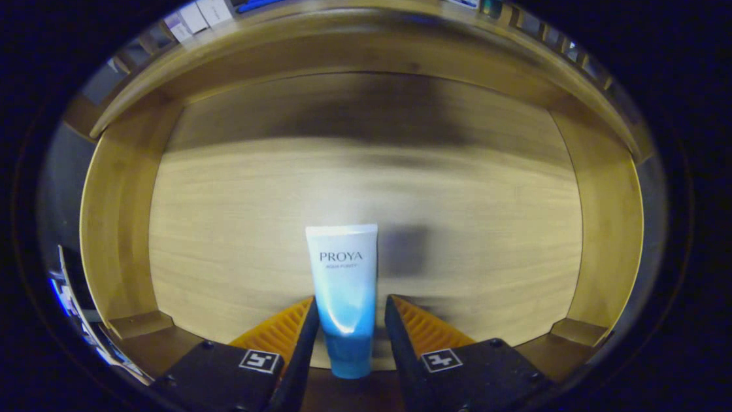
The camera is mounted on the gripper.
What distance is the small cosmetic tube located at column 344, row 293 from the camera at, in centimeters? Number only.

10.3

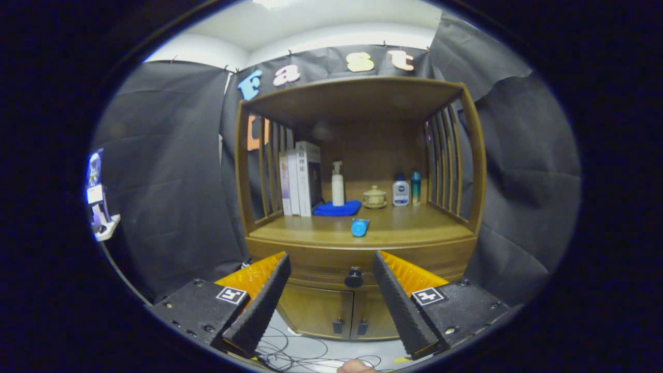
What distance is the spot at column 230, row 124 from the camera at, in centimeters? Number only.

95.2

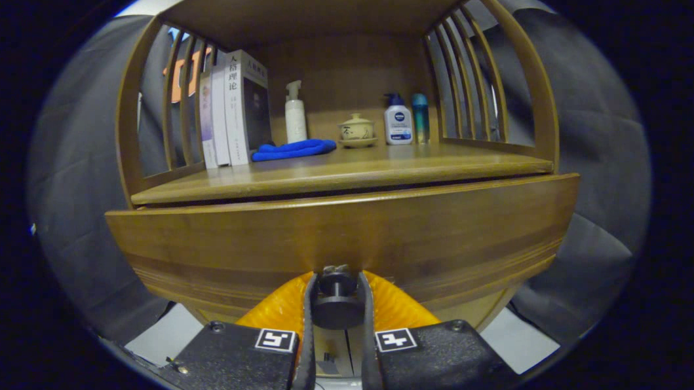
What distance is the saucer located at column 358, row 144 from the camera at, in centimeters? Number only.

41.2

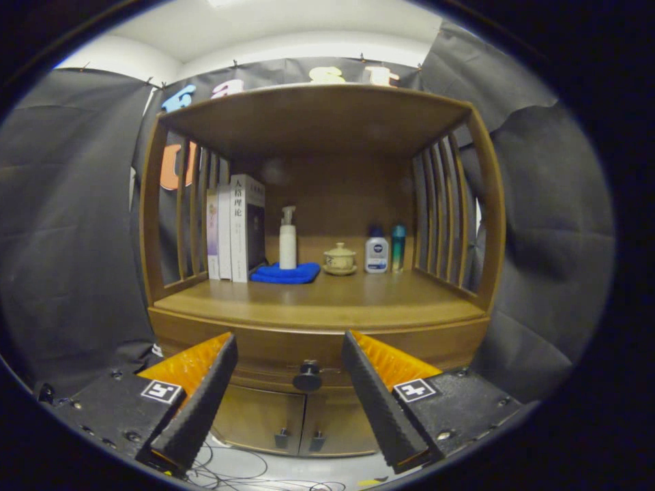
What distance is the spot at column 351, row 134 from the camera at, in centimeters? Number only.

41.8

